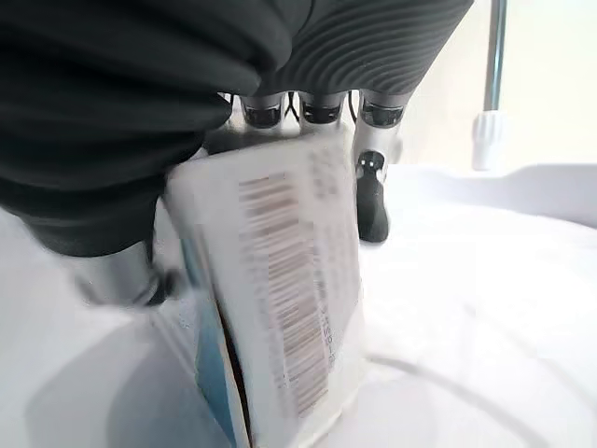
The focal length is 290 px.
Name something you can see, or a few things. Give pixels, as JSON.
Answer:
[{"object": "box", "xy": [280, 281]}]

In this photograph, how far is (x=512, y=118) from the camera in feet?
1.603
